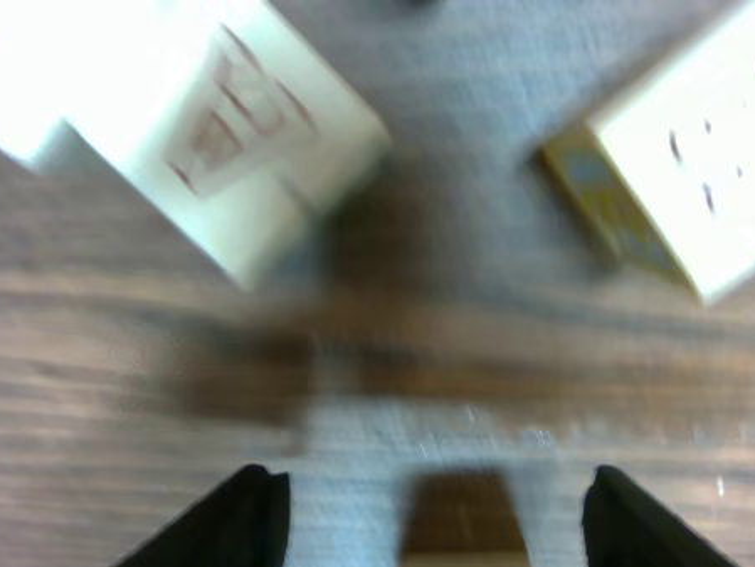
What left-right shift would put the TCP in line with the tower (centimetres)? Right by 1.1cm
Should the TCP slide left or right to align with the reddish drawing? Left
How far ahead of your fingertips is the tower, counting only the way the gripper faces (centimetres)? 1.2cm
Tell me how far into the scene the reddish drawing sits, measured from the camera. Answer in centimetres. 6.9cm
